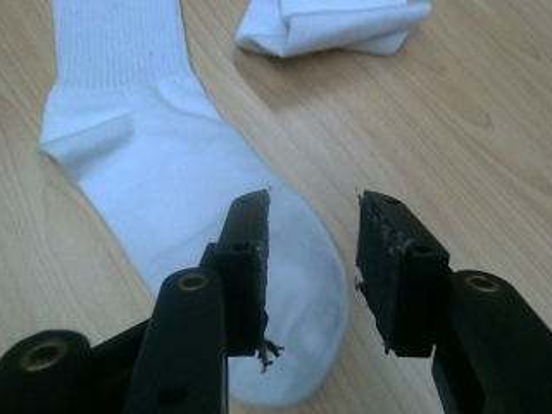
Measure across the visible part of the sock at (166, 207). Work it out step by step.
Real span ≈ 7.9 cm
Endpoints: (118, 239), (253, 152)
Apparent span = √((253 − 118)² + (239 − 152)²) = 161 px
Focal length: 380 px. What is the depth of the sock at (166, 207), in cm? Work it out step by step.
Depth = focal length × real span / apparent span = 380 × 7.9 / 161 = 18.6 cm
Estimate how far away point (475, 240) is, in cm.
19.5
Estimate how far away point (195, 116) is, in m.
0.199
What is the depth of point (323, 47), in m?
0.208
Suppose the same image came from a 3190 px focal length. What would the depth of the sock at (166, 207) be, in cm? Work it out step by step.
Depth = focal length × real span / apparent span = 3190 × 7.9 / 161 = 156.5 cm
